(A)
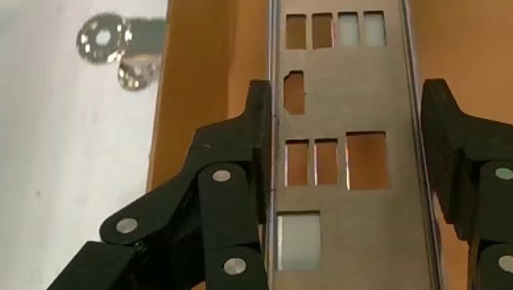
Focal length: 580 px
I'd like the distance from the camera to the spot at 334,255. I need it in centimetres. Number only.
14.6

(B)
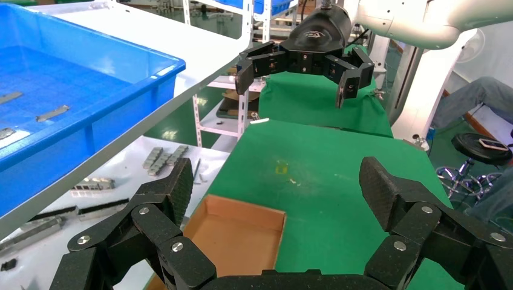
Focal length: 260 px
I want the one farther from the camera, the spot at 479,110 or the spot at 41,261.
spot at 479,110

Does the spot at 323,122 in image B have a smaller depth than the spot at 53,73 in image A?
nope

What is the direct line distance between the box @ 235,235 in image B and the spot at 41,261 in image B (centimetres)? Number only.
46.7

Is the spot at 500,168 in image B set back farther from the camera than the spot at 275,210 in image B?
yep

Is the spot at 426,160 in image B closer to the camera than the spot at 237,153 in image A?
nope

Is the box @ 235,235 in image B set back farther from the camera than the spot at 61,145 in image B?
yep

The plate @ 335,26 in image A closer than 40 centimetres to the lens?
yep

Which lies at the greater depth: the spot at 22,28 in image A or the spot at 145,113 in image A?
spot at 22,28 in image A

